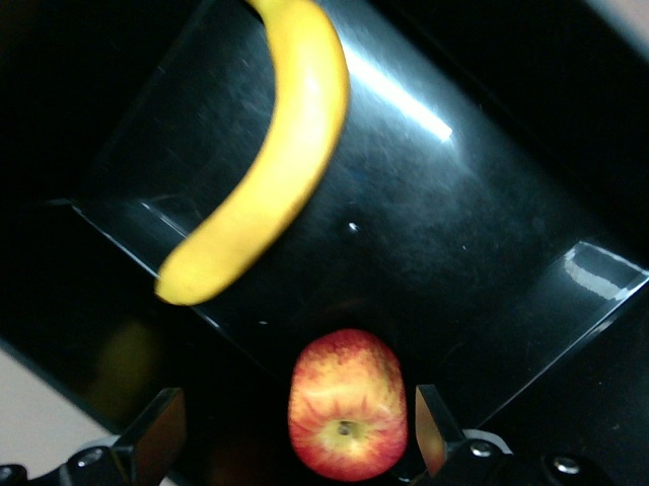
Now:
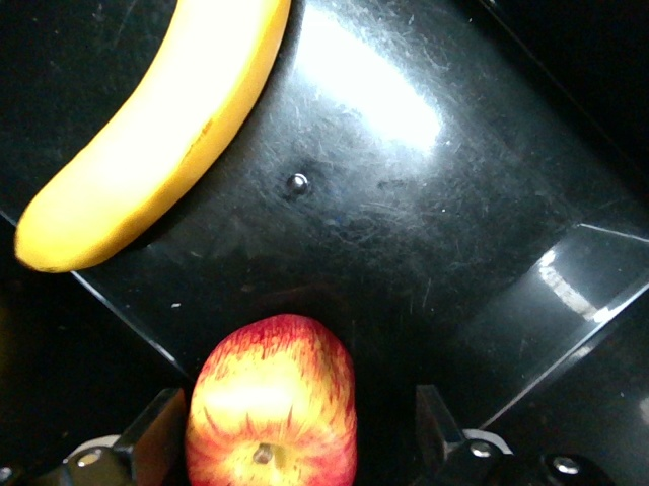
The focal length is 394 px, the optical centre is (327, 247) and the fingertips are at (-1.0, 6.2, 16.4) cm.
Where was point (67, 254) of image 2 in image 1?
[195, 293]
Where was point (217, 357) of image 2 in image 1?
[305, 363]
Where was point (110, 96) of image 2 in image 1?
[213, 173]
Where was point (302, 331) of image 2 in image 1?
[364, 343]
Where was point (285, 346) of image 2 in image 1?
[354, 355]
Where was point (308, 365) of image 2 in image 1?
[372, 367]
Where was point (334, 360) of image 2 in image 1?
[388, 363]
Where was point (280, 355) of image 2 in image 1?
[352, 361]
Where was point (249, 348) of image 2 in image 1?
[328, 356]
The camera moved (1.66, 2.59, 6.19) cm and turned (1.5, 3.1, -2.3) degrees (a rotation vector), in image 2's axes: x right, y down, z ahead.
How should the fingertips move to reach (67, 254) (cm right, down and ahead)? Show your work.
Same point in image 1: (195, 293)
Lens distortion: small
With the camera's turn undone = (195, 293) rotated by (-1.5, -3.1, 2.3) degrees = (168, 299)
Parallax in x = 168 - 67 = 101 px
Pixels from centre = 168 - 327 = -159 px
Depth = (focal length × move right - pixels from centre × move ahead) / parallax = (394 × 1.66 - (-159) × 6.19) / 101 = (654.04 - (-984.21)) / 101 = 1638.25 / 101 = 16.2 cm
Right of the camera = (x - centre x) × depth / focal length = (67 - 327) × 16.2 / 394 = -10.7 cm
Down from the camera = (y - centre y) × depth / focal length = (254 - 247) × 16.2 / 394 = 0.3 cm
Offset = (right, down, depth) - fingertips = (-10.7, 0.3, 16.2) - (-1.0, 6.2, 16.4) = (-9.7, -5.9, -0.2) cm
Would the fingertips close on that exact spot? no
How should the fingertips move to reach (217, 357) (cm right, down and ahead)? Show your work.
Same point in image 1: (305, 363)
Lens distortion: small
With the camera's turn undone = (305, 363) rotated by (-1.5, -3.1, 2.3) degrees = (278, 373)
Parallax in x = 278 - 217 = 61 px
Pixels from centre = 278 - 327 = -49 px
Depth = (focal length × move right - pixels from centre × move ahead) / parallax = (394 × 1.66 - (-49) × 6.19) / 61 = (654.04 - (-303.31)) / 61 = 957.35 / 61 = 15.7 cm
Right of the camera = (x - centre x) × depth / focal length = (217 - 327) × 15.7 / 394 = -4.4 cm
Down from the camera = (y - centre y) × depth / focal length = (357 - 247) × 15.7 / 394 = 4.4 cm
Offset = (right, down, depth) - fingertips = (-4.4, 4.4, 15.7) - (-1.0, 6.2, 16.4) = (-3.4, -1.8, -0.7) cm
Would the fingertips close on that exact spot? no
